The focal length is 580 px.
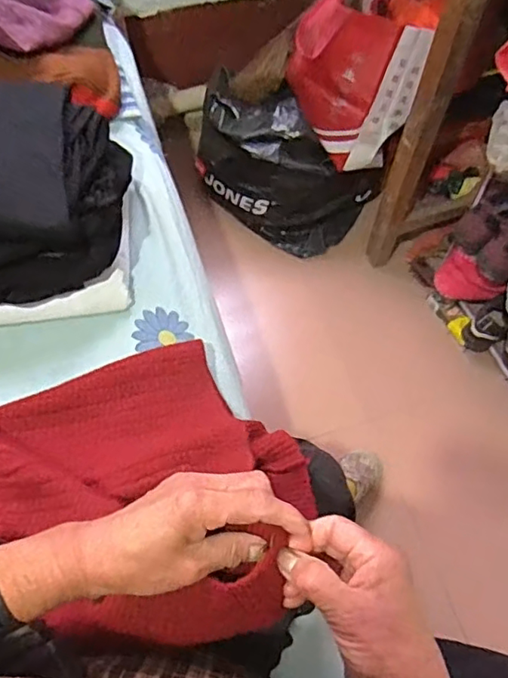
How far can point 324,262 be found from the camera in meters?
1.398

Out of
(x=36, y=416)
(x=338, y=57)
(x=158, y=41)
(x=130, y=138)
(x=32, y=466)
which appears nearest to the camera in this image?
(x=32, y=466)

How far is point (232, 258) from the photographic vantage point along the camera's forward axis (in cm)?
140.4

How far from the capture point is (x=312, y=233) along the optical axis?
137.5 cm

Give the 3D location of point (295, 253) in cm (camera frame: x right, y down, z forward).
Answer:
(9.8, -19.7, 139.5)

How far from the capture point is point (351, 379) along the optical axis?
121.4 cm

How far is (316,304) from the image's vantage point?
1.342 meters

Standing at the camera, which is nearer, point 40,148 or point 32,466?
point 32,466

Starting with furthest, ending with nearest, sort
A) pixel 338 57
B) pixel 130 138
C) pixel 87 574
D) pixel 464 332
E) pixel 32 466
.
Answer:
pixel 464 332 → pixel 338 57 → pixel 130 138 → pixel 32 466 → pixel 87 574

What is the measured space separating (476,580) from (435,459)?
23.3 centimetres

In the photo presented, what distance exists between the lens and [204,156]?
1.377 meters

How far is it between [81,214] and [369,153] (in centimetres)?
72.2

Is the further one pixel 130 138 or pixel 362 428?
pixel 362 428

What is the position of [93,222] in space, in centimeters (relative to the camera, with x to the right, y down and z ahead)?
(-18.0, -12.8, 66.0)

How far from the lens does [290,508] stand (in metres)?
0.367

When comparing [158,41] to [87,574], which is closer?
[87,574]

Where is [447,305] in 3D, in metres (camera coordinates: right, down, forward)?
(0.428, -0.070, 1.301)

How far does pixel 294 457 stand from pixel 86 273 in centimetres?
31.9

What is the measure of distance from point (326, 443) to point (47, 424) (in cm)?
67.1

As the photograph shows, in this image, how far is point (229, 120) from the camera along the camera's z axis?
131.9 centimetres

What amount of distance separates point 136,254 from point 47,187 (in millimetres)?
161

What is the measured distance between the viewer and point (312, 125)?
1.185m

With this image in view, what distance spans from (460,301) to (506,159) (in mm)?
460
